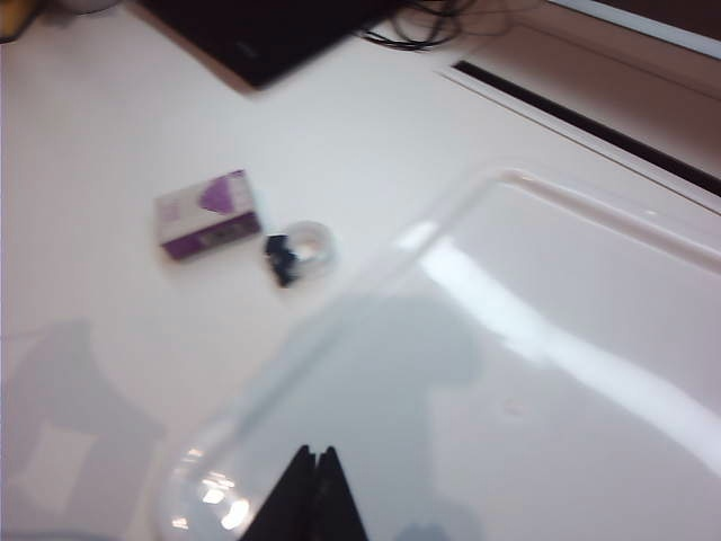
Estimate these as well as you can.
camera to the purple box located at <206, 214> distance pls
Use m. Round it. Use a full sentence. The depth of the purple box located at <206, 214> is 0.39 m.
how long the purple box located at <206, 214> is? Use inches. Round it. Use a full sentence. Judging from the image, the purple box located at <206, 214> is about 3 in long.
